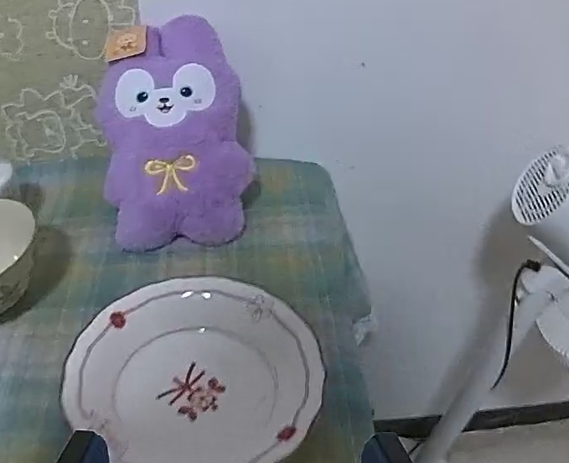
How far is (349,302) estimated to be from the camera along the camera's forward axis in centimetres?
42.7

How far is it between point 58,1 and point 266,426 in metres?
0.45

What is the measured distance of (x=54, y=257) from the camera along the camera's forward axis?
46.0cm

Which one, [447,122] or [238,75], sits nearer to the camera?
[238,75]

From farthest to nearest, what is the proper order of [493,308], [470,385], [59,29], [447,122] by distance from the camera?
[493,308] > [470,385] > [447,122] > [59,29]

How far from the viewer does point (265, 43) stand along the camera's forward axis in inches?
20.37

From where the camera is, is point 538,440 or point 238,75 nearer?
point 238,75

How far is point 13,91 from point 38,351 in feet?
1.03

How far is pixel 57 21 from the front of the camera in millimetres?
473

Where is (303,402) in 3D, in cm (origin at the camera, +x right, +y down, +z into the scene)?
(1.3, 10.8, 31.8)

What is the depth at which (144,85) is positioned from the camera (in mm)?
446

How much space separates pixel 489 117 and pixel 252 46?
293 millimetres

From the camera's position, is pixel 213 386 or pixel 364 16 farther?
pixel 364 16

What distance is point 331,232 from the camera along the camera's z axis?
19.62 inches

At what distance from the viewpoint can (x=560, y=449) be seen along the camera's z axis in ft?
3.49

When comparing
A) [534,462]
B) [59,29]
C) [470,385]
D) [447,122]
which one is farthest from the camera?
[534,462]

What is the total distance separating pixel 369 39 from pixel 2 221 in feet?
1.33

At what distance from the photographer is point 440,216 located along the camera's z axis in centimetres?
68.0

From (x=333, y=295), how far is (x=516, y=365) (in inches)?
27.89

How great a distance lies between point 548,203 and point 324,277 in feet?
0.79

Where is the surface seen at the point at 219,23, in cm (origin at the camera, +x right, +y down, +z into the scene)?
(-6.2, -21.5, 49.8)

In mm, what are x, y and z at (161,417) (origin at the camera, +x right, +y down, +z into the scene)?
(-83, 125, 327)

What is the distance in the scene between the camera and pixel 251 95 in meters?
0.55
